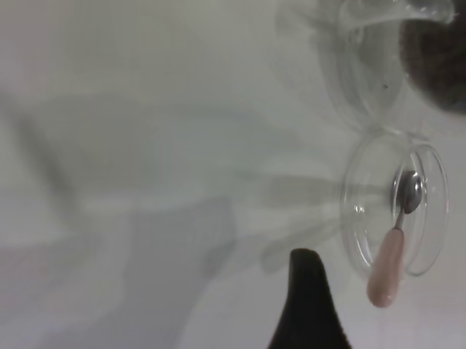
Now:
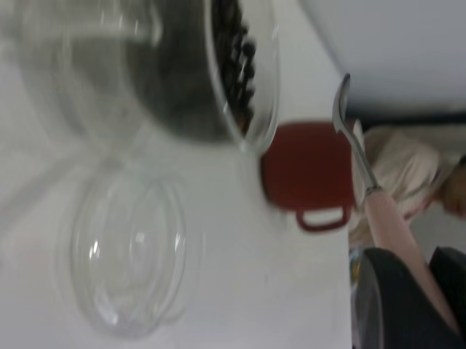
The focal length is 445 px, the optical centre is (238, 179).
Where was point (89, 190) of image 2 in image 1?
[357, 152]
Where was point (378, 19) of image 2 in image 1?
out of view
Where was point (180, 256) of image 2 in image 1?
[422, 220]
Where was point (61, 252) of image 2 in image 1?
[338, 201]
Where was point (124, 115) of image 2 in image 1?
[385, 88]
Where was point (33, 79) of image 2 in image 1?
[326, 59]
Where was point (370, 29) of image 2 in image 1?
out of view
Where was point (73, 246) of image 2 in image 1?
[346, 197]
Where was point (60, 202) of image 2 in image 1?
[338, 160]
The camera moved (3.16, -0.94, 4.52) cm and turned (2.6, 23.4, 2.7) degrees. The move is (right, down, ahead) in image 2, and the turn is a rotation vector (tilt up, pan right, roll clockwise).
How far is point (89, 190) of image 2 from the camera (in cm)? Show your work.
Same point in image 1: (357, 152)
Lens distortion: small
Without the rotation = (357, 152) rotated by (-2.6, -23.4, -2.7) degrees = (171, 172)
Shift in x = 171 - 89 = 82 px
Pixels from centre = 171 - 238 = -67 px
Depth = (focal length * move right - pixels from centre * move ahead) / shift = (445 * 3.16 - (-67) * 4.52) / 82 = (1406.2 - (-302.84)) / 82 = 1709.04 / 82 = 20.8 cm
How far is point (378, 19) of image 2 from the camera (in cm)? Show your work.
Same point in image 1: out of view, so can't triangulate
Depth by eye ~ 69.3 cm
